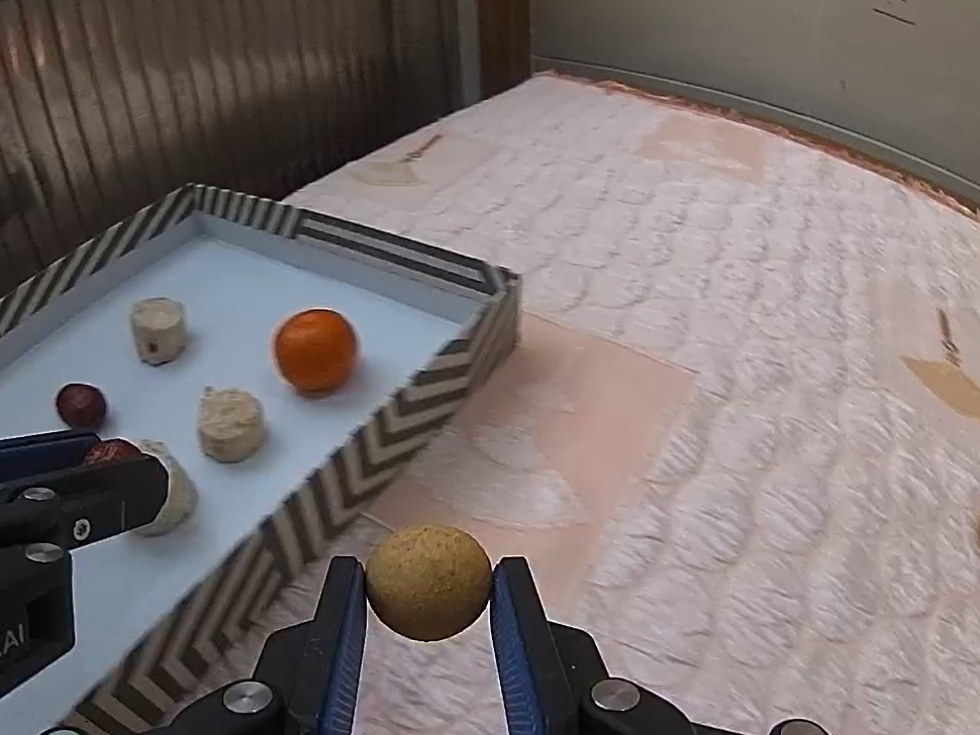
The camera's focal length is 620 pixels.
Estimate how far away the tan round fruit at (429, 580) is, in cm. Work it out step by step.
Actual span ≈ 2.2 cm
Edge pixels: (426, 525), (434, 641)
Span in the image = √((434 − 426)² + (641 − 525)²) = 116 px
Distance = focal length × actual span / span in the image = 620 × 2.2 / 116 = 11.8 cm
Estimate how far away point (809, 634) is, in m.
0.16
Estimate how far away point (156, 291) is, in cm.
32.2
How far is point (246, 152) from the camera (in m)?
0.53
